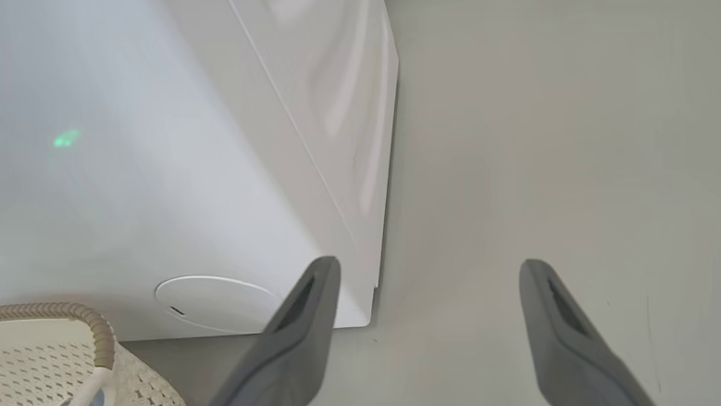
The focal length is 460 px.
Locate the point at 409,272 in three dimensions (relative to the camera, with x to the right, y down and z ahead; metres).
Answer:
(0.042, 0.058, 0.379)

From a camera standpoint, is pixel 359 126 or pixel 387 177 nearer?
pixel 359 126

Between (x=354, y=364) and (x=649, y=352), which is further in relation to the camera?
(x=354, y=364)

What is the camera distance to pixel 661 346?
11.06 inches

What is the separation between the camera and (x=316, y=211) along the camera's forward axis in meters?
0.27

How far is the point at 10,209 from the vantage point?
27.1 centimetres

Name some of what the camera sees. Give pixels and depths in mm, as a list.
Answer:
- round white cover [217, 302]: 350 mm
- white washing machine [147, 96]: 189 mm

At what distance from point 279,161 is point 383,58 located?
269 mm

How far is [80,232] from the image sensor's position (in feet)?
0.94

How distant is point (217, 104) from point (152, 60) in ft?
0.09

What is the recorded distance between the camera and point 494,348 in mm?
319

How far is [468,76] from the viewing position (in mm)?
487

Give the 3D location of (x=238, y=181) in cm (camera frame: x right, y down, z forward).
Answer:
(-5.8, -1.1, 22.7)

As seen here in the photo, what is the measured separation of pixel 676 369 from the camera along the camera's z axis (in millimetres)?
270

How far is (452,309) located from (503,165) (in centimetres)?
14.3

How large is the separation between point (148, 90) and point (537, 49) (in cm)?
41.8

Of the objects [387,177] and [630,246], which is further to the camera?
[387,177]

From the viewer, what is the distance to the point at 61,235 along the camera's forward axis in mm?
291
